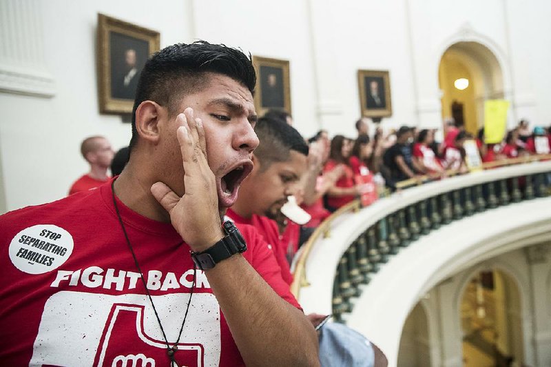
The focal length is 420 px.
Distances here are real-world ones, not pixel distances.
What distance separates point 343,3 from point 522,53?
260 inches

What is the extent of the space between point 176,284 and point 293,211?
1399 millimetres

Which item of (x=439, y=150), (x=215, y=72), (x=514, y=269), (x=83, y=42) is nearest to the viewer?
(x=215, y=72)

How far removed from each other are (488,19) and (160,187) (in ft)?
47.4

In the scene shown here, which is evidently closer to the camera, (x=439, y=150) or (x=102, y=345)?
(x=102, y=345)

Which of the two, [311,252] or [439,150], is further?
[439,150]

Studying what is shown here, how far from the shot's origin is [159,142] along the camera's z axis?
108 cm

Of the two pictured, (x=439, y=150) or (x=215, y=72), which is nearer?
(x=215, y=72)

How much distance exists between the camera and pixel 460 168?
749cm

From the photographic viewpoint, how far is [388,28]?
10.9 metres

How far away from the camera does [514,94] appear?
12945 mm

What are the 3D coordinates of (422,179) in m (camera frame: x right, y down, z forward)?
(2.32, -0.06, 6.62)

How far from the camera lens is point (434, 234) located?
6.38 metres

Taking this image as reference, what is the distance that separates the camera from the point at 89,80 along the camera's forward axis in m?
4.73

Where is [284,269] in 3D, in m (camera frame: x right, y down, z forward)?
(0.04, 0.40, 1.97)

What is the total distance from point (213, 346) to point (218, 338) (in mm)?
22

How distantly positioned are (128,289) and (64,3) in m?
4.56

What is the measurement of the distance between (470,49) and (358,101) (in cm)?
619

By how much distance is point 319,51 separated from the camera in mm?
9180

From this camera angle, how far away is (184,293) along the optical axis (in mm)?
1009

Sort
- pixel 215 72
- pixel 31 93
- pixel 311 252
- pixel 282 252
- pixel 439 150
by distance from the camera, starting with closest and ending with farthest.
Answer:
1. pixel 215 72
2. pixel 282 252
3. pixel 311 252
4. pixel 31 93
5. pixel 439 150

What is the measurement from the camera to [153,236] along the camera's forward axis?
107 centimetres

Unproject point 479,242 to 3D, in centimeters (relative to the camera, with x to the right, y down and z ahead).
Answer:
(317, 92, 654)
